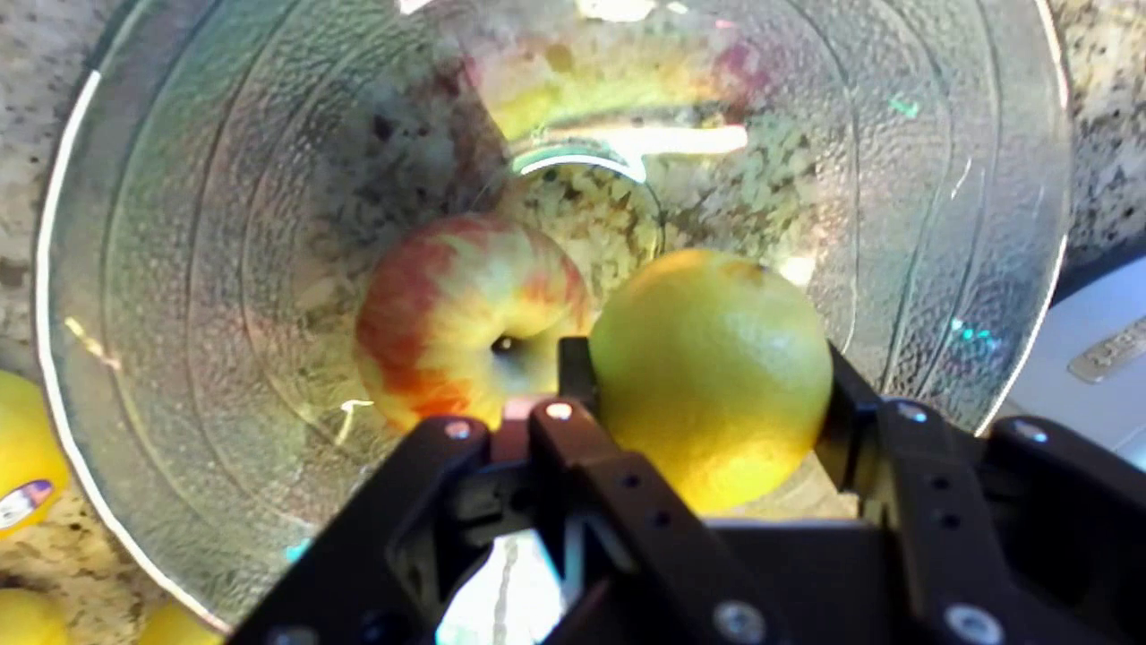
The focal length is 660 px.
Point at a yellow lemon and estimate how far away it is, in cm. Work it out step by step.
Position in the image: (710, 352)
Edges: (620, 288), (806, 453)
Apparent size = √((806 − 620)² + (453 − 288)²) = 249 px
Real size ≈ 5.4 cm
Depth = focal length × real size ÷ apparent size = 660 × 5.4 ÷ 249 = 14.3 cm
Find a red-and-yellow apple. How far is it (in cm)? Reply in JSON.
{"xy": [479, 294], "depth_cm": 20.7}
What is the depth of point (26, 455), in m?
0.227
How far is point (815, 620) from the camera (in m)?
0.080
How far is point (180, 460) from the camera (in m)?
0.196
